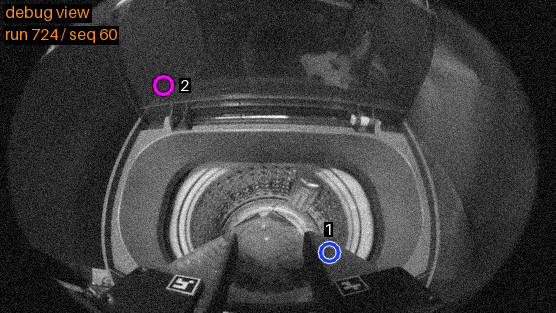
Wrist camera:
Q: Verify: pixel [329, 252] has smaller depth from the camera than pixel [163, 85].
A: yes
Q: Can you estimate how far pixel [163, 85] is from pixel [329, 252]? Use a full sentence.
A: The estimated distance from pixel [163, 85] to pixel [329, 252] is 27.3 cm.
